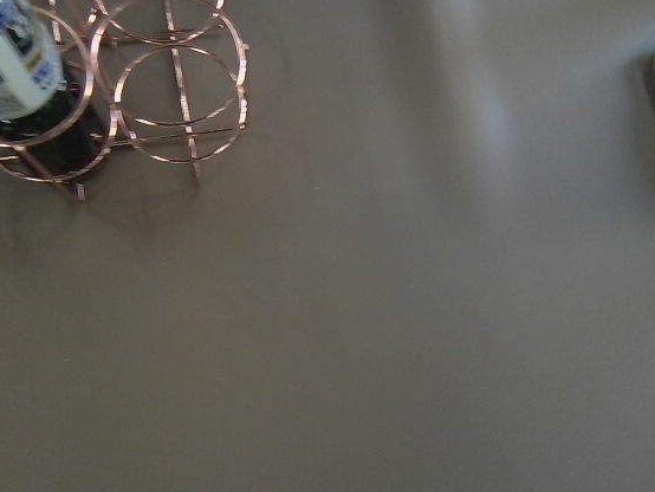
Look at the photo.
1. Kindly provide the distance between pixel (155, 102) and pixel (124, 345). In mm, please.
about 177 mm
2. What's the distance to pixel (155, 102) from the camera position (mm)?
about 402 mm
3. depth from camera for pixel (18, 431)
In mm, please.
about 337 mm
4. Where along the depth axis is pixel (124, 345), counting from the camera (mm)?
about 361 mm
